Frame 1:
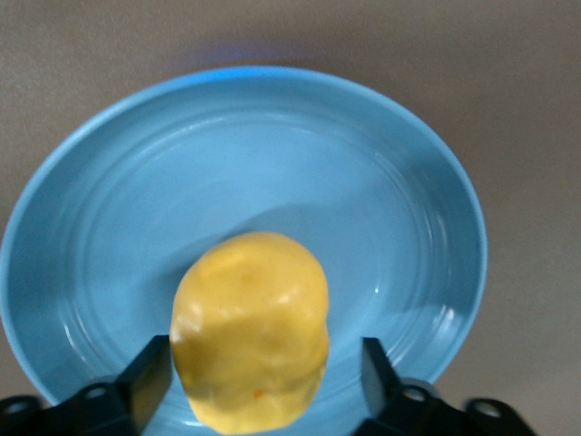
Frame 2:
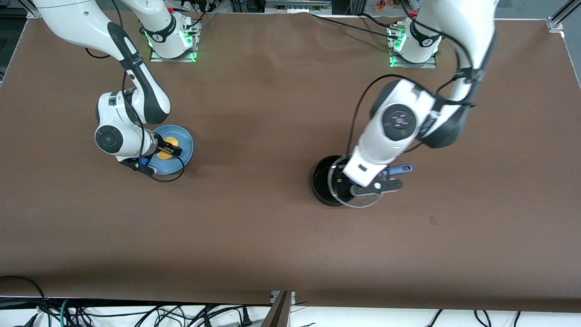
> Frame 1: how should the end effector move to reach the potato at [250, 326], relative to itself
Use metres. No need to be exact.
0.00 metres to the left, 0.03 metres up, 0.04 metres back.
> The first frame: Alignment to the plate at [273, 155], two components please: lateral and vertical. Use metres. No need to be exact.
0.00 metres to the right, 0.09 metres up.
